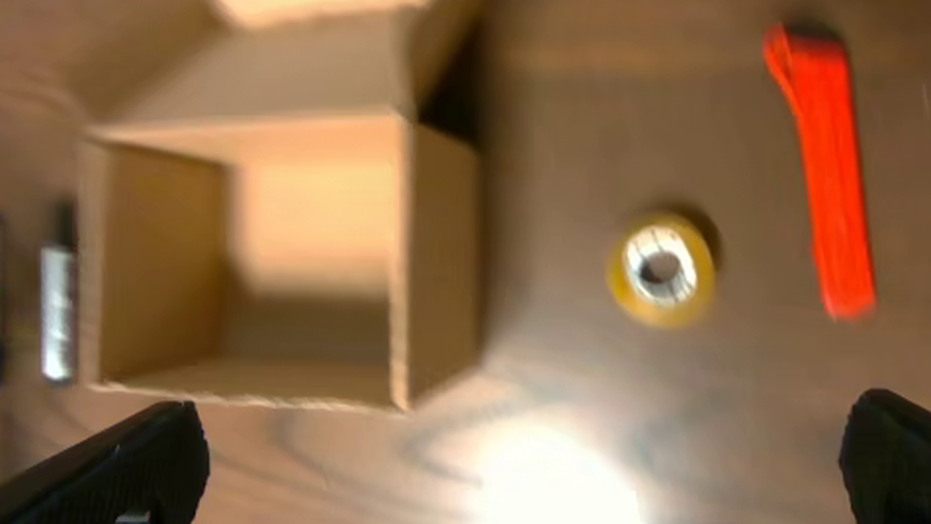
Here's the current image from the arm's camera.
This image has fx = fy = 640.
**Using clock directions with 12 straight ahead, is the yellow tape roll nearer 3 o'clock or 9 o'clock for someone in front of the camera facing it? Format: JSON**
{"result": "9 o'clock"}

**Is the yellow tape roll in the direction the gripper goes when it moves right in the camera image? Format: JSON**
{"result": "yes"}

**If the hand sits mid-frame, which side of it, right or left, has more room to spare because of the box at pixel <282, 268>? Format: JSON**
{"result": "right"}

